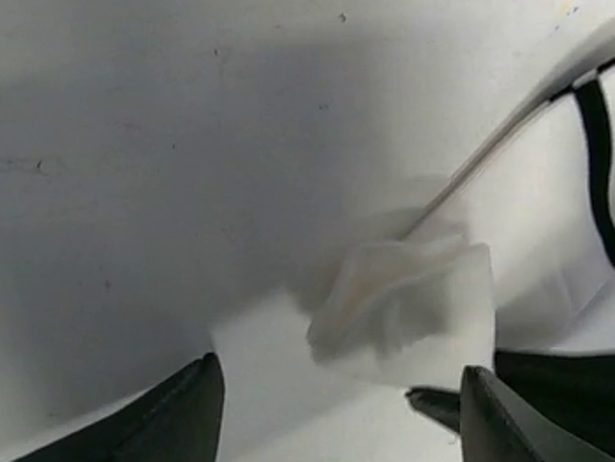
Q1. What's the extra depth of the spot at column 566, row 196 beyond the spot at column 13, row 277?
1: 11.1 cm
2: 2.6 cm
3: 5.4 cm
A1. 3

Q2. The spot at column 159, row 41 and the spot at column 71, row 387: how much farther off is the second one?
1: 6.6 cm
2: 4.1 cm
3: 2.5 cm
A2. 3

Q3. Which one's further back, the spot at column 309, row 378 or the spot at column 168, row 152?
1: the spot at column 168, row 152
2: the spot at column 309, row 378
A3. 2

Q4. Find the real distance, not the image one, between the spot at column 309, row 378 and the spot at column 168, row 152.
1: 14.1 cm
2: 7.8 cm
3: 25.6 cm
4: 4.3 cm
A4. 2

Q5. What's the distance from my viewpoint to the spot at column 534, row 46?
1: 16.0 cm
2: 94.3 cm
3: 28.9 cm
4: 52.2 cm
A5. 1

